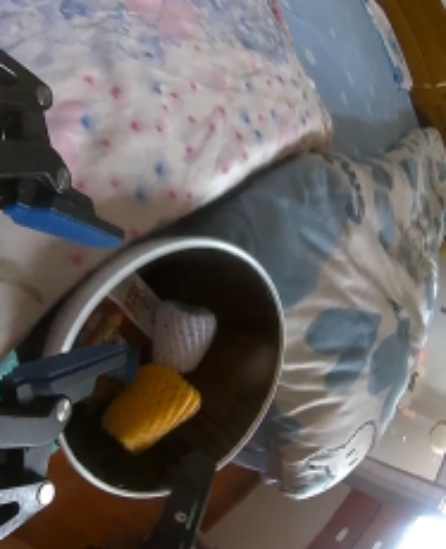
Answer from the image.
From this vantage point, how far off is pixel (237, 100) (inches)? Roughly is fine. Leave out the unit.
9

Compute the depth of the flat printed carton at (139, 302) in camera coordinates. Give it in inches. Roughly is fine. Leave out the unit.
10

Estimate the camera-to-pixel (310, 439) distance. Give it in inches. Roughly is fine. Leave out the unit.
13

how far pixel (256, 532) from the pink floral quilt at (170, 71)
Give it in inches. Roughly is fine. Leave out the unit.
64

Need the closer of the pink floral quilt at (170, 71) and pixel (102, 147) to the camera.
pixel (102, 147)

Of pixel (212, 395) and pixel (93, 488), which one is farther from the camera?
pixel (93, 488)

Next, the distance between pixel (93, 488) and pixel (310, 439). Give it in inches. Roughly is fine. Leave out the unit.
35

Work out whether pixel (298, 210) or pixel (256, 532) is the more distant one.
pixel (256, 532)

